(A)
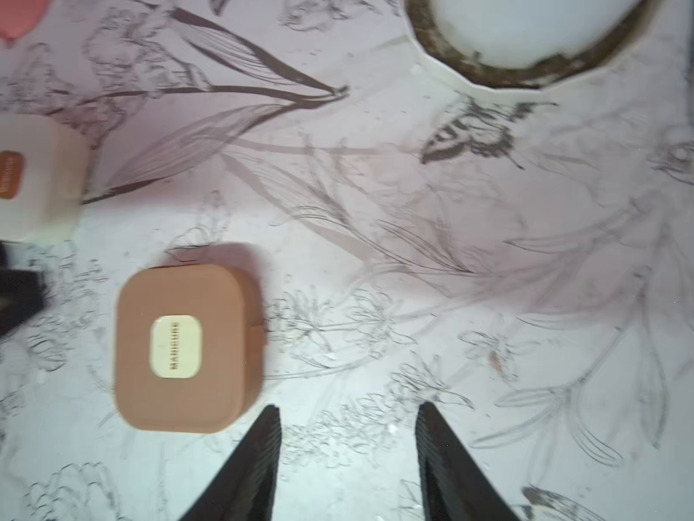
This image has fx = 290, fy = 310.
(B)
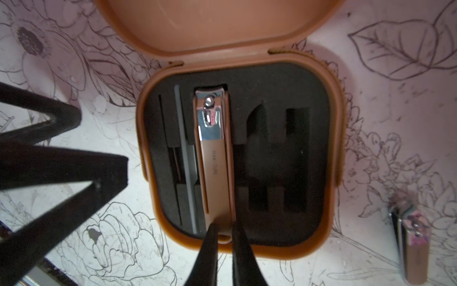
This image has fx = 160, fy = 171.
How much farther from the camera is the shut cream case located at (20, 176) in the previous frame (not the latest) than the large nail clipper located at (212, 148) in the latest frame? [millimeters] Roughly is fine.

171 mm

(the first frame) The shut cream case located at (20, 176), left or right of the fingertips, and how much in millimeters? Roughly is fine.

left: 290 mm

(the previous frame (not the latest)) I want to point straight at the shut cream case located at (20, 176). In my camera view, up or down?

up

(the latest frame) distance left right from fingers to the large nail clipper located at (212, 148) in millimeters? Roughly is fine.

left: 7 mm

